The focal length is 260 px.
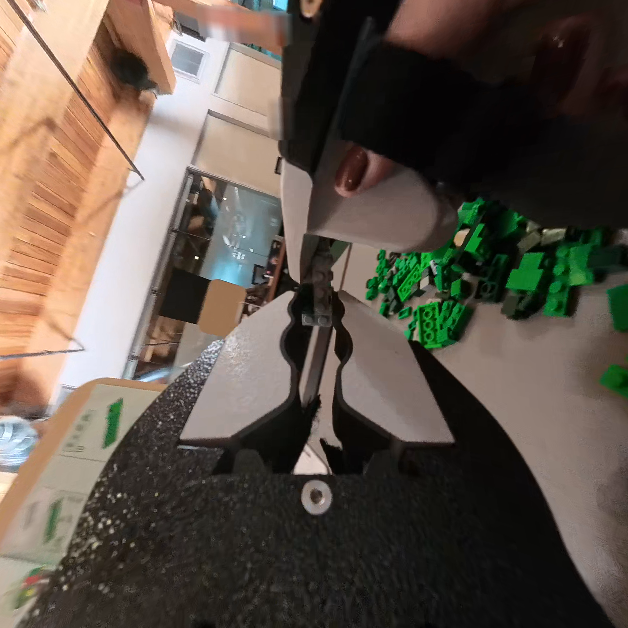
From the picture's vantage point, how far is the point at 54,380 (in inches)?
126.67

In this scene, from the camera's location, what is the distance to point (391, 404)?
7.2 centimetres

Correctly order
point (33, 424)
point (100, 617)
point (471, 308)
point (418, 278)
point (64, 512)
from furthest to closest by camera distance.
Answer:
1. point (33, 424)
2. point (64, 512)
3. point (418, 278)
4. point (471, 308)
5. point (100, 617)

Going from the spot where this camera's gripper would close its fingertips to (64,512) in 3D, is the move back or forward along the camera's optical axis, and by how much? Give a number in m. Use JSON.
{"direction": "forward", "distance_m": 0.169}

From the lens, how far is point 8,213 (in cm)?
223.5

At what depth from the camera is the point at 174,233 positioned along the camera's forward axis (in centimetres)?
376.5

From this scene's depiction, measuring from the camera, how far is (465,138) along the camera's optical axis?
65mm

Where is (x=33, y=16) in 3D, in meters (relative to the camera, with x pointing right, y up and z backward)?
(-2.468, 2.621, -2.322)

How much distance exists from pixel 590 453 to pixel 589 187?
0.312 ft

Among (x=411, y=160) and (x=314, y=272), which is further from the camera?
(x=314, y=272)

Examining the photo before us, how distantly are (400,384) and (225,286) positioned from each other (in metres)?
1.704

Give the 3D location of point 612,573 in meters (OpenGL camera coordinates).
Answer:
(0.090, -0.078, -0.079)

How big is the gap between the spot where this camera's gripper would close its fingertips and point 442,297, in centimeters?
9.4

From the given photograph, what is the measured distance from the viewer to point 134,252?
11.651 feet

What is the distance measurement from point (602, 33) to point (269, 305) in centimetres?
11.4

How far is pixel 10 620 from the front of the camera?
240 millimetres

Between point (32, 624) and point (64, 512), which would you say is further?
point (64, 512)

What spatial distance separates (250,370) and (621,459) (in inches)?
4.77

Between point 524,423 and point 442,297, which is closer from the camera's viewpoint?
point 524,423

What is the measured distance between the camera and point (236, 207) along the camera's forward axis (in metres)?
3.993

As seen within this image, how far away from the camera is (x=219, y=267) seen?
3.886m

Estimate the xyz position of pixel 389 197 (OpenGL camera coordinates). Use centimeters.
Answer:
(2.5, 3.9, -8.8)

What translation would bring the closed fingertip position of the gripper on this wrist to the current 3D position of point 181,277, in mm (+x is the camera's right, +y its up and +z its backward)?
(-771, 201, -1384)

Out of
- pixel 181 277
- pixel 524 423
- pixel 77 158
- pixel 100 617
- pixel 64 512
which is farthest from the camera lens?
pixel 77 158

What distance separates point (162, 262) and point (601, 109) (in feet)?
14.087

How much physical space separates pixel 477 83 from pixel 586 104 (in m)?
0.026

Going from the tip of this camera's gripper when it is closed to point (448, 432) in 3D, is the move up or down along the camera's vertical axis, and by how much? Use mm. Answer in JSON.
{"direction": "down", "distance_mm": 38}
